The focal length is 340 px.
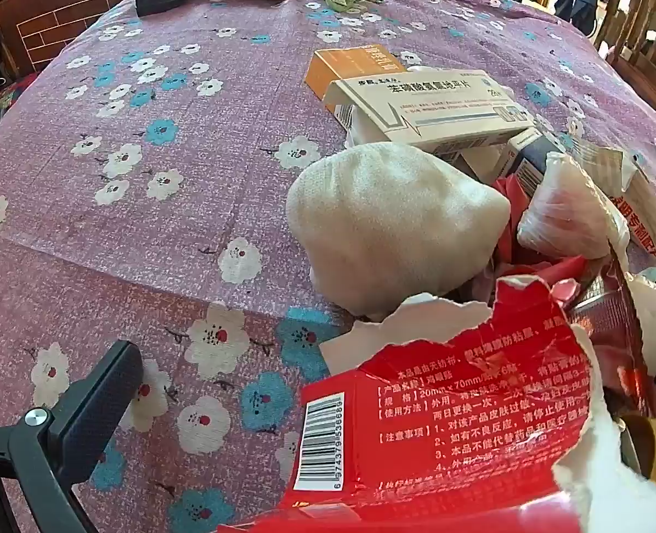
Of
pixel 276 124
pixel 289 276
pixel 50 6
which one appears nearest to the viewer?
pixel 289 276

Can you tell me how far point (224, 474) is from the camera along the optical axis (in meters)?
0.092

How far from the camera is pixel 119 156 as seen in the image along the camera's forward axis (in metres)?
0.153

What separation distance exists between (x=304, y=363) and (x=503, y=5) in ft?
2.182

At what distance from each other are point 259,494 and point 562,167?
0.152 m

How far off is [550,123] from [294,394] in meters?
0.283

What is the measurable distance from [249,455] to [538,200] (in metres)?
0.131

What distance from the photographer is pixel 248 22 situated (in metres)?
0.257

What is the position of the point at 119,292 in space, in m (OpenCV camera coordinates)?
(-0.083, 0.012, 0.117)

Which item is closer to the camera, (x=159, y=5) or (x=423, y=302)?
(x=423, y=302)

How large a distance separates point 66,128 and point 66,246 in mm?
108

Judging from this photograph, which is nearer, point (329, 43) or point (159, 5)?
point (329, 43)

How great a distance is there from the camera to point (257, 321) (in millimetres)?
120

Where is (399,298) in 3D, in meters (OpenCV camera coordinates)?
(0.022, 0.010, 0.104)

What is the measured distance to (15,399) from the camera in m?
0.085

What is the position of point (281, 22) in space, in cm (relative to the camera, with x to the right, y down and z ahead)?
(-3.8, -23.2, 25.8)

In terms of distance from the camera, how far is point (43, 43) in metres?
0.546

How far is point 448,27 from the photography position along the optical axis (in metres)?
0.303

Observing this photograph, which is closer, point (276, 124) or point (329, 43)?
point (276, 124)

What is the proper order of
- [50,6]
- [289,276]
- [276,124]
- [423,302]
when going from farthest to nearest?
[50,6]
[276,124]
[289,276]
[423,302]

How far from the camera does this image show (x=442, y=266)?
94mm

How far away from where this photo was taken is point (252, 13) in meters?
0.272

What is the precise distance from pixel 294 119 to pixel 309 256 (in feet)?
0.355
